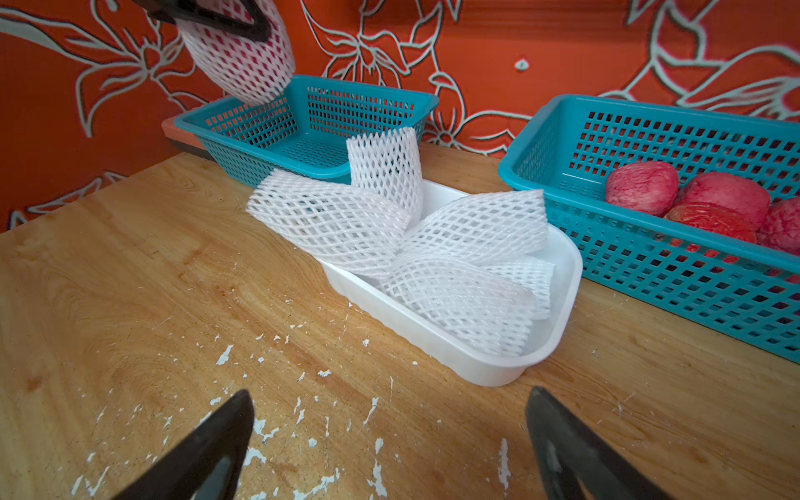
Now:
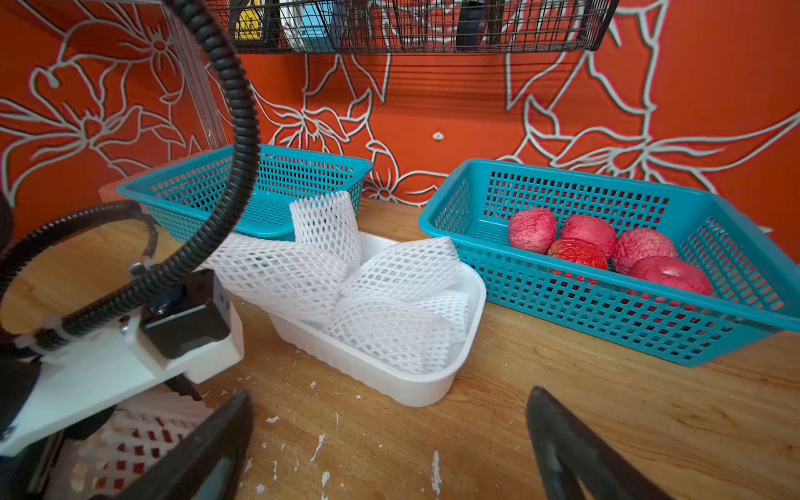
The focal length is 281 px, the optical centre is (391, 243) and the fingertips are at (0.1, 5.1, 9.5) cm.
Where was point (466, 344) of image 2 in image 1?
[556, 326]
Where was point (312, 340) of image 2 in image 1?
[366, 296]
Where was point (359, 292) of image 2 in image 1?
[420, 248]
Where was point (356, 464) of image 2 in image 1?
[412, 436]
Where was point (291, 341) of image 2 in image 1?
[344, 294]
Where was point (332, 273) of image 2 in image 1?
[394, 225]
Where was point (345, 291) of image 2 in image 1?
[404, 245]
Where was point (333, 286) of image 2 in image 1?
[395, 240]
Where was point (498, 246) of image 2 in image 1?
[604, 206]
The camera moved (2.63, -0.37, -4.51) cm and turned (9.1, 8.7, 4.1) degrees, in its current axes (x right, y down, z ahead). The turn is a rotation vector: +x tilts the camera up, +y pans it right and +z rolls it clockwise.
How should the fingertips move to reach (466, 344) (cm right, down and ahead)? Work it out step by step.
Same point in image 1: (556, 326)
Lens distortion: small
With the camera's turn undone = (556, 326) rotated by (-9.1, -8.7, -4.1) degrees = (517, 358)
Parallax in x = 517 - 466 = 51 px
Pixels from centre = 517 - 391 = 126 px
Depth = (focal length · move right - pixels from centre · move ahead) / parallax = (281 · 2.63 - 126 · (-4.51)) / 51 = (739.03 - (-568.26)) / 51 = 1307.29 / 51 = 25.6 cm
Right of the camera ≈ 6.9 cm
Down from the camera ≈ 8.7 cm
Offset = (right, down, depth) - fingertips = (6.9, 8.7, 25.6) - (0.1, 5.1, 9.5) = (6.8, 3.6, 16.1) cm
Between the fingers? no
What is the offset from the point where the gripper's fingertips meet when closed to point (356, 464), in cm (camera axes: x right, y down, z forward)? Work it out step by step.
Same point in image 1: (412, 436)
Lens distortion: small
With the camera's turn undone = (412, 436) rotated by (-9.1, -8.7, -4.1) degrees = (386, 509)
Parallax in y = 509 - 464 = 45 px
Pixels from centre = 509 - 243 = 266 px
Depth = (focal length · move down - pixels from centre · move ahead) / parallax = (281 · (-0.37) - 266 · (-4.51)) / 45 = (-103.97 - (-1199.66)) / 45 = 1095.69 / 45 = 24.3 cm
Right of the camera ≈ -3.0 cm
Down from the camera ≈ 17.8 cm
Offset = (right, down, depth) - fingertips = (-3.0, 17.8, 24.3) - (0.1, 5.1, 9.5) = (-3.1, 12.7, 14.8) cm
Between the fingers? no
